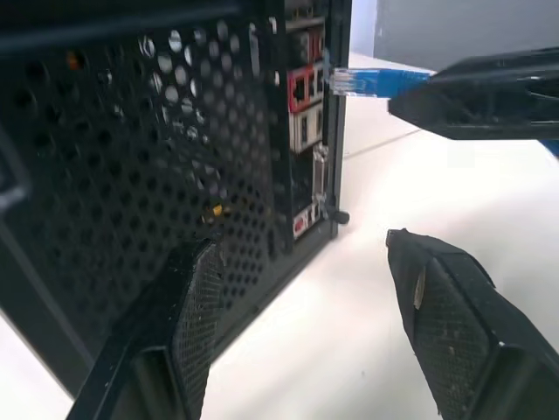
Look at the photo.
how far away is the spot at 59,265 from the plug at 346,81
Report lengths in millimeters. 131
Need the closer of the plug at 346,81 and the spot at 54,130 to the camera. spot at 54,130
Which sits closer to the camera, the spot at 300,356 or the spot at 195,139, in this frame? spot at 195,139
